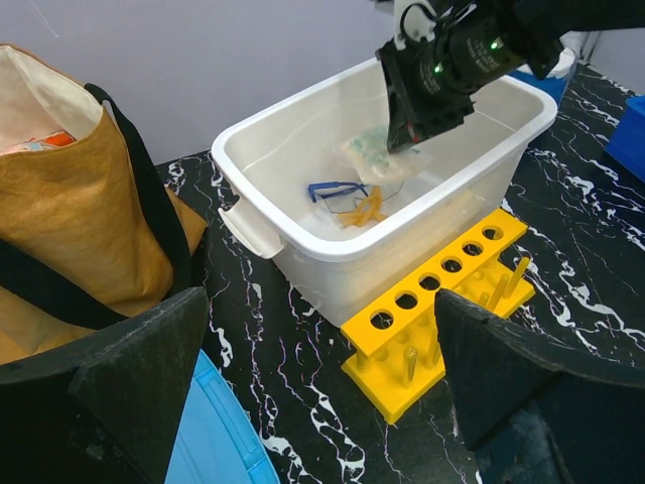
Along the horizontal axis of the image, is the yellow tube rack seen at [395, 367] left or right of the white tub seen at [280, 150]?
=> right
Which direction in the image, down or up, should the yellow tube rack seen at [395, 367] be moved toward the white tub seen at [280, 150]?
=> up
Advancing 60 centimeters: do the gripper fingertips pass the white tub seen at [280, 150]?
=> yes
